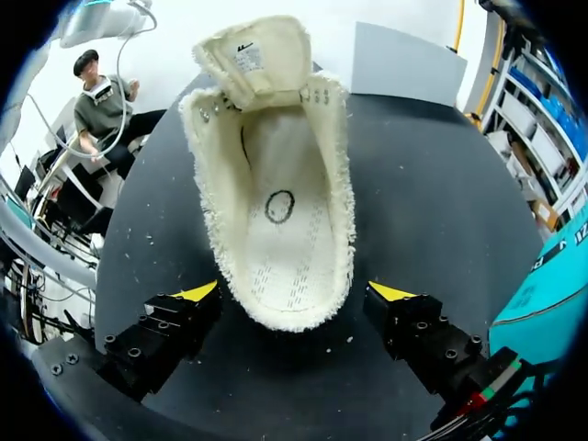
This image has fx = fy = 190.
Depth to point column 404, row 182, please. It's about 173 mm away.
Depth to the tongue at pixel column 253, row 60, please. It's about 119 mm away.
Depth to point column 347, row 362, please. It's about 100 mm away.
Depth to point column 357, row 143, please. It's about 204 mm away.
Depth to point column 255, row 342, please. It's about 111 mm away.
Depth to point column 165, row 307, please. It's about 65 mm away.
